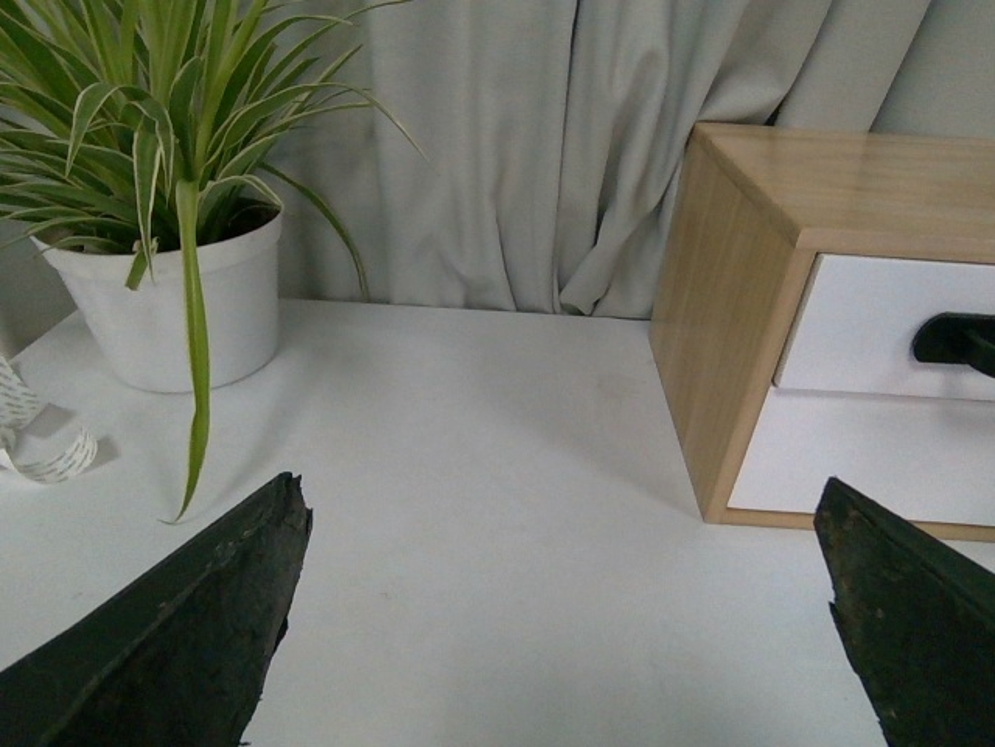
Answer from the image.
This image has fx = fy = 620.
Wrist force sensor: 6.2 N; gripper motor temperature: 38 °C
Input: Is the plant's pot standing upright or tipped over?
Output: Standing upright
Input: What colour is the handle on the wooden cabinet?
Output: Black
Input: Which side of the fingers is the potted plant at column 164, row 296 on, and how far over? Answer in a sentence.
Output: I need to move sideways to line up with the potted plant at column 164, row 296, and the move is 25 cm to the left.
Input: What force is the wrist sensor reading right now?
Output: 6.2 N
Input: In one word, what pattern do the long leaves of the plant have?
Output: Striped
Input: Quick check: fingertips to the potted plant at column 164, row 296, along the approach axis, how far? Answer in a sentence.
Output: Along where the gripper points, the separation between its tips and the potted plant at column 164, row 296 is 34 cm.
